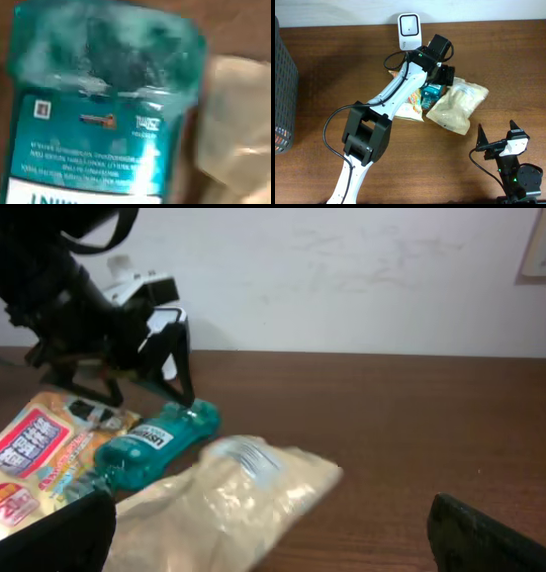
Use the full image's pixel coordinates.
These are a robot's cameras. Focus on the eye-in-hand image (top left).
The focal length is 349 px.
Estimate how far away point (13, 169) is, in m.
0.122
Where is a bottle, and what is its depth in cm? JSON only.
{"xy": [92, 152], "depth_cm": 12.2}
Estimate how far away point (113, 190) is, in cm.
12.5
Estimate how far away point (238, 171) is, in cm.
16.6
